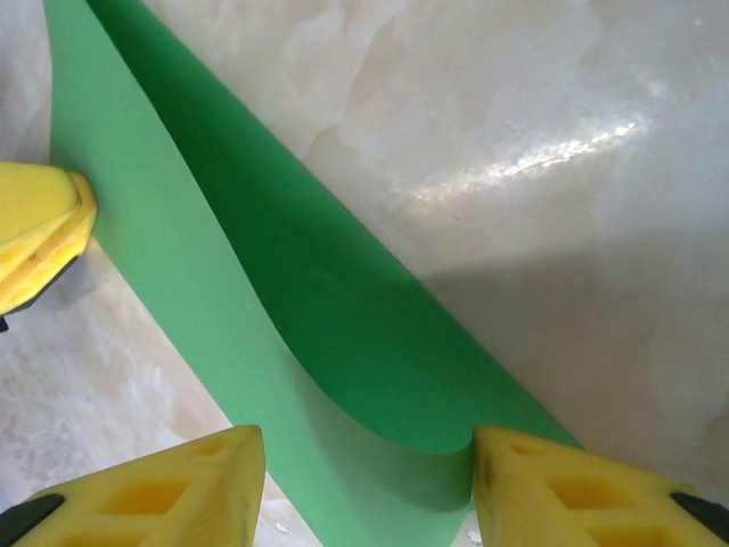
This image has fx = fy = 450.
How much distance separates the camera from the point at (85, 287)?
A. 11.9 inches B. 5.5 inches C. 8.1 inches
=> C
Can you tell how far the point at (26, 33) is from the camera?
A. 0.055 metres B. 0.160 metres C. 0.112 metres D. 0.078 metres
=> B
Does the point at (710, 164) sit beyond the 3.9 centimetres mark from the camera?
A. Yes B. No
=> A
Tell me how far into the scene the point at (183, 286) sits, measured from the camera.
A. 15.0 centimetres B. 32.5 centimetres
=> A
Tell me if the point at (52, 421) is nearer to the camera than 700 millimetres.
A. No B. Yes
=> B
